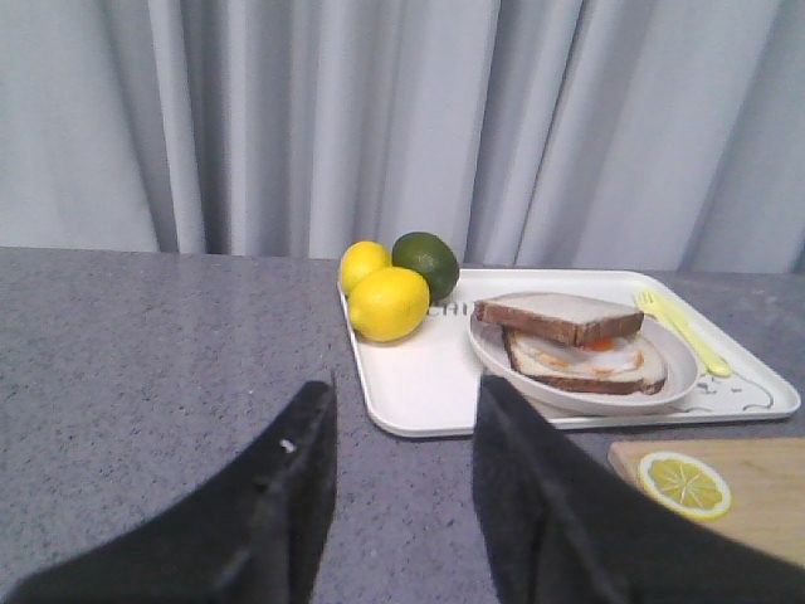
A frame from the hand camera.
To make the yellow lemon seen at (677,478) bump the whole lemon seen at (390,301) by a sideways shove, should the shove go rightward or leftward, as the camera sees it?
leftward
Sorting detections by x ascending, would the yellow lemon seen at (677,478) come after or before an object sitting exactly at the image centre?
after
